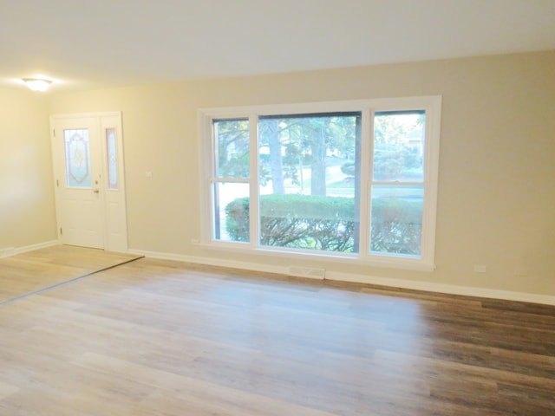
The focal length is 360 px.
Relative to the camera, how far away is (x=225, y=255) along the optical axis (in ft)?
16.7

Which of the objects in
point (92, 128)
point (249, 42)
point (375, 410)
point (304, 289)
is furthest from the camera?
point (92, 128)

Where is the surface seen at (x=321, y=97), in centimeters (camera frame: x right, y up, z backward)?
(52, 131, -433)

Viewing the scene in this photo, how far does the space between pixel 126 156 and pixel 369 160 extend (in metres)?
3.63

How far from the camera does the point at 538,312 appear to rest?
3525 mm

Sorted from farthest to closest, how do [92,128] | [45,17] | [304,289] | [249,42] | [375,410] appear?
[92,128] → [304,289] → [249,42] → [45,17] → [375,410]

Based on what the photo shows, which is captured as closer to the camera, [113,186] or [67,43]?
[67,43]

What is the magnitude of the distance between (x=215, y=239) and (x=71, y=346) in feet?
8.24

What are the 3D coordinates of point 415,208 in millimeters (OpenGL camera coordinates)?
(1588, -5, -4188)

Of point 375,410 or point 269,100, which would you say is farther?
point 269,100

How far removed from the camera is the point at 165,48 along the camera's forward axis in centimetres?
344

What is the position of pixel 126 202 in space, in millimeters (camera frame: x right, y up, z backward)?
(-2351, 88, -5668)

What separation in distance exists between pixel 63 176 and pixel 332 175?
4653mm

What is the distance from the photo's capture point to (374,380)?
96.7 inches

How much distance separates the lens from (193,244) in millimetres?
5254

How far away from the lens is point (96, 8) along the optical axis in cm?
252

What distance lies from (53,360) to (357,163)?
11.6 ft

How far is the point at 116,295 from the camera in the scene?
13.1 ft

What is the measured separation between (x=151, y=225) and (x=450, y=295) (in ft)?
13.6

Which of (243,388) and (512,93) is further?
(512,93)

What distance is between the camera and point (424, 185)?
4.09m

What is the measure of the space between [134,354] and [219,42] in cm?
270

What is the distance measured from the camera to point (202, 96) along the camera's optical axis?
4934mm
